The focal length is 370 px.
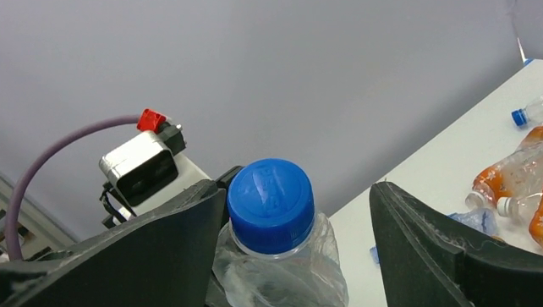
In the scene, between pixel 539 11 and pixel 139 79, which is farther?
pixel 539 11

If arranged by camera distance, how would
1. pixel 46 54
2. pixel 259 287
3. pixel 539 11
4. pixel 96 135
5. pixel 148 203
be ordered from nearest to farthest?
pixel 259 287 → pixel 148 203 → pixel 46 54 → pixel 96 135 → pixel 539 11

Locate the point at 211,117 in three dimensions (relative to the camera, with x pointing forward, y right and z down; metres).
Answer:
(0.708, -0.112, -0.070)

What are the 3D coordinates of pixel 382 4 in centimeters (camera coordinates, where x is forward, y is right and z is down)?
(71.8, 22.6, -30.2)

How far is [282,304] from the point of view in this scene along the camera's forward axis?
16.4cm

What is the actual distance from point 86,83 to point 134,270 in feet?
2.11

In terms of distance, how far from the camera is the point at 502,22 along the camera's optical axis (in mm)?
799

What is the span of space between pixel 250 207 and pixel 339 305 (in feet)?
0.26

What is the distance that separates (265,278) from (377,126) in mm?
705

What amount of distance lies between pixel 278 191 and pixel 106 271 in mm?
67

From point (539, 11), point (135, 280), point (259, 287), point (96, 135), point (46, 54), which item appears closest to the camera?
point (135, 280)

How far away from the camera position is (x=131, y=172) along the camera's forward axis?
254mm

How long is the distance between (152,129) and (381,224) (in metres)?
0.19

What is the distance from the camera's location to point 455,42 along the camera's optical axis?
30.96 inches

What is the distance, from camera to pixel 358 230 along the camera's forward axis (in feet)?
2.37

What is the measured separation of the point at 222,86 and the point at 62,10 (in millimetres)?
276

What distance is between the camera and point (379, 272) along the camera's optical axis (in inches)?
24.19

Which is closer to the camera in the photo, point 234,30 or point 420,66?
point 234,30

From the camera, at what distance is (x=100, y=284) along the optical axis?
2.56 inches

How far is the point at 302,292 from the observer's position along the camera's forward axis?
0.520ft

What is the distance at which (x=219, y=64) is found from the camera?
68.0cm

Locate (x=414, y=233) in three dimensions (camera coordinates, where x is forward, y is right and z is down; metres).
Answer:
(0.092, 0.037, 0.021)

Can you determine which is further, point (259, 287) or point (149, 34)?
point (149, 34)
